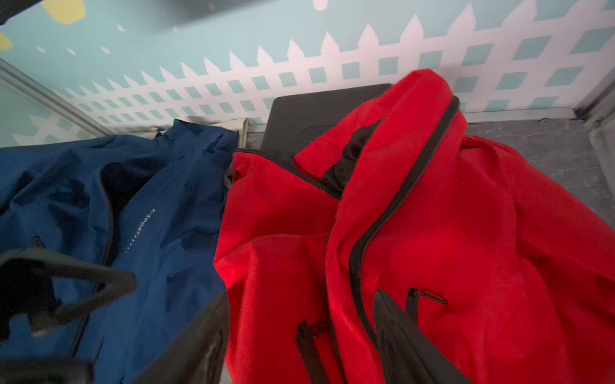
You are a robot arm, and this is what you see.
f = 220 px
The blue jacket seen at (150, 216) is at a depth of 41.1 centimeters.
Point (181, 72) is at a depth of 46.4 centimeters.
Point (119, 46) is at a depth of 43.7 centimeters.
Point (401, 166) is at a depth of 19.2 centimeters.
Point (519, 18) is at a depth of 27.8 centimeters.
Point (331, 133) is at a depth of 32.4 centimeters.
